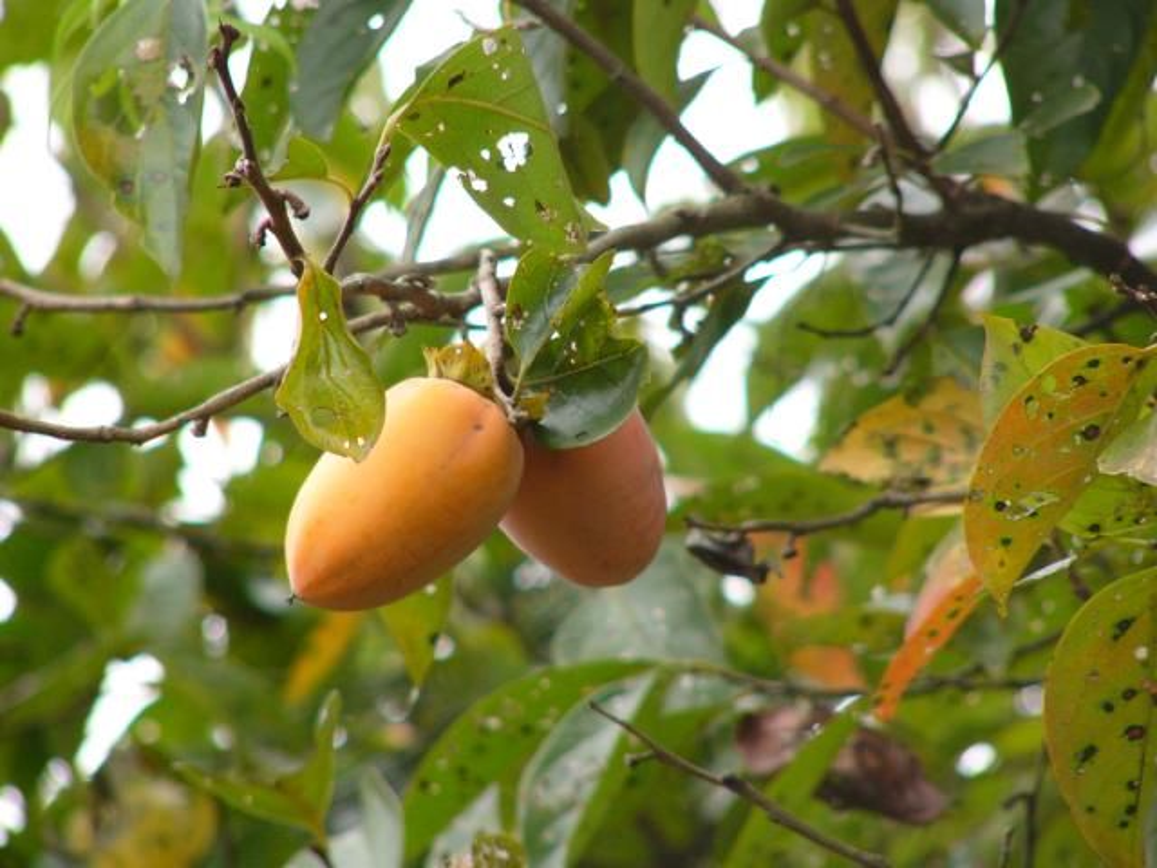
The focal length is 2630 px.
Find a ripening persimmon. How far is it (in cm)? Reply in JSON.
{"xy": [404, 500], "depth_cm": 56.8}
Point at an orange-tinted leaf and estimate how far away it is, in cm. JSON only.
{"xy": [1044, 458], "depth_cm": 58.0}
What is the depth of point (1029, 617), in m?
0.862
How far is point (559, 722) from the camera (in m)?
0.805
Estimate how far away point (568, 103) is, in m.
0.737
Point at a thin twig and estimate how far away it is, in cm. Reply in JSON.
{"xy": [836, 519], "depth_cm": 73.4}
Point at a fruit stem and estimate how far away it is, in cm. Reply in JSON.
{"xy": [496, 335], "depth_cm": 60.2}
